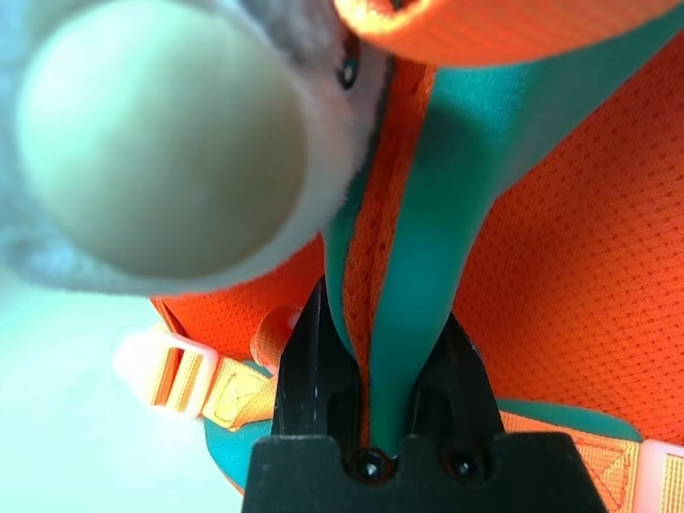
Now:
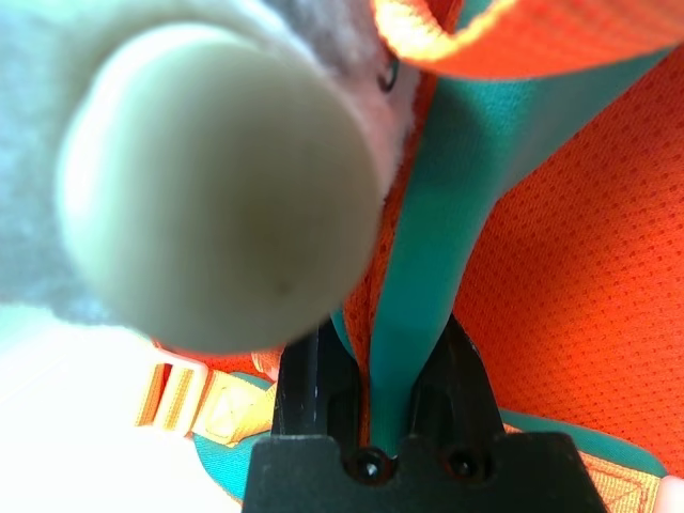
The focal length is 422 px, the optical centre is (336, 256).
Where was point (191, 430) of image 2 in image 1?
[201, 413]
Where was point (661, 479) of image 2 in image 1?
[639, 444]
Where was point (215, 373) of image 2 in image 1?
[225, 360]
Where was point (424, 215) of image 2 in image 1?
moved
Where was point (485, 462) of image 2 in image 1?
on the gripper
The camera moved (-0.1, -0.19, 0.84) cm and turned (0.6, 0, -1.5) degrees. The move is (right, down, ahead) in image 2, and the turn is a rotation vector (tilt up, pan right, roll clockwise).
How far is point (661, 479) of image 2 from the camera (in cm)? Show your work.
Match in image 1: (639, 444)
Lens distortion: small
Corrected for the turn = (639, 444) rotated by (-0.6, 0, 1.5) degrees = (635, 457)
Shift in x = 635 - 661 = -26 px
Pixels from centre = 635 - 336 = 299 px
Depth = (focal length · move right - pixels from centre · move ahead) / shift = (422 · (-0.1) - 299 · 0.84) / (-26) = (-42.2 - 251.16) / (-26) = -293.36 / (-26) = 11.3 cm
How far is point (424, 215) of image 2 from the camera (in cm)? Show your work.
Match in image 1: it moved, so can't triangulate
Depth by eye ≈ 7.2 cm
